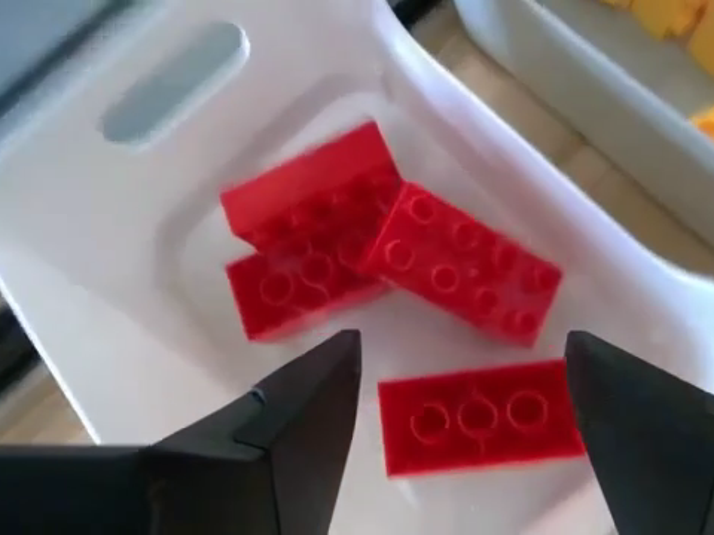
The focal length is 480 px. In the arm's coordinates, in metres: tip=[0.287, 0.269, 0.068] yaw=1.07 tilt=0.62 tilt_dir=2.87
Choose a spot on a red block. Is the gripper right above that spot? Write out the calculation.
Red block: at (488, 416)
Where the gripper would land: (484, 368)
Gap right in the picture ~ 0.001 m
Gap up in the picture ~ -0.016 m
Picture right, in the arm's axes = (cos(yaw), sin(yaw)) = (cos(1.07), sin(1.07)) = (0.480, 0.877)
Picture up, in the arm's axes = (-sin(yaw), cos(yaw)) = (-0.877, 0.480)
Move = gap right * picture right + gap up * picture up = 0.001 * (0.480, 0.877) + (-0.016) * (-0.877, 0.480) = (0.015, -0.007) m
New position = tip + move = (0.287, 0.269) + (0.015, -0.007) = (0.302, 0.262) m
Distance to move = sqrt(0.015**2 + (-0.007)**2) = 0.017 m
Lined up (within 0.02 m)? 0.017 < 0.02, so yes
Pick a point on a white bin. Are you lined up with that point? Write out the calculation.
White bin: at (104, 244)
Where the gripper would land: (484, 368)
Gap right in the picture ~ -0.140 m
Gap up in the picture ~ 0.047 m
Picture right, in the arm's axes = (cos(yaw), sin(yaw)) = (cos(1.07), sin(1.07)) = (0.480, 0.877)
Picture up, in the arm's axes = (-sin(yaw), cos(yaw)) = (-0.877, 0.480)
Move = gap right * picture right + gap up * picture up = -0.140 * (0.480, 0.877) + 0.047 * (-0.877, 0.480) = (-0.108, -0.100) m
New position = tip + move = (0.287, 0.269) + (-0.108, -0.100) = (0.179, 0.169) m
Distance to move = sqrt((-0.108)**2 + (-0.100)**2) = 0.147 m
Lined up (within 0.02 m)? 0.147 >= 0.02, so no
